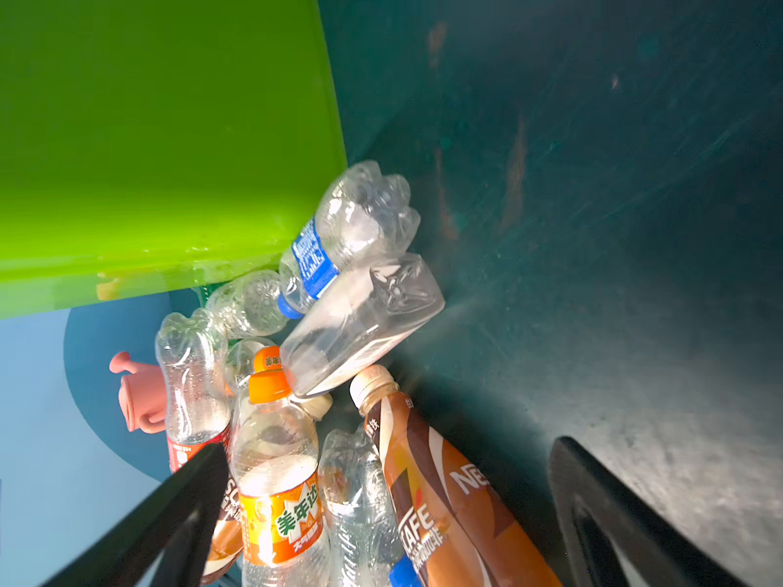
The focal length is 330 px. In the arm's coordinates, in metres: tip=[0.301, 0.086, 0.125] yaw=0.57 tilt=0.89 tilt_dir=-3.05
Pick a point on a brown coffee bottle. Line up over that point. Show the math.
Brown coffee bottle: pixel (439, 487)
Going straight down, the gripper lands at: (536, 355)
Error right in the picture ≈ -0.030 m
Error up in the picture ≈ -0.065 m
Picture right, in the arm's axes = (cos(yaw), sin(yaw)) = (cos(0.57), sin(0.57)) = (0.842, 0.540)
Picture up, in the arm's axes = (-sin(yaw), cos(yaw)) = (-0.540, 0.842)
Move = error right · picture right + error up · picture up = -0.030 · (0.842, 0.540) + (-0.065) · (-0.540, 0.842) = (0.010, -0.071) m
New position = tip + move = (0.301, 0.086) + (0.010, -0.071) = (0.311, 0.015) m
Length of the move = √(0.010² + (-0.071)²) = 0.072 m
Lined up before moving (within 0.02 m)? 0.072 ≥ 0.02, so no
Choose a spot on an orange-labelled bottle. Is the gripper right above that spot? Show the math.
Orange-labelled bottle: pixel (280, 503)
Going straight down, the gripper lands at: (536, 355)
Error right in the picture ≈ -0.130 m
Error up in the picture ≈ -0.110 m
Picture right, in the arm's axes = (cos(yaw), sin(yaw)) = (cos(0.57), sin(0.57)) = (0.842, 0.540)
Picture up, in the arm's axes = (-sin(yaw), cos(yaw)) = (-0.540, 0.842)
Move = error right · picture right + error up · picture up = -0.130 · (0.842, 0.540) + (-0.110) · (-0.540, 0.842) = (-0.050, -0.163) m
New position = tip + move = (0.301, 0.086) + (-0.050, -0.163) = (0.251, -0.077) m
Length of the move = √((-0.050)² + (-0.163)²) = 0.170 m
Lined up (within 0.02 m)? 0.170 ≥ 0.02, so no
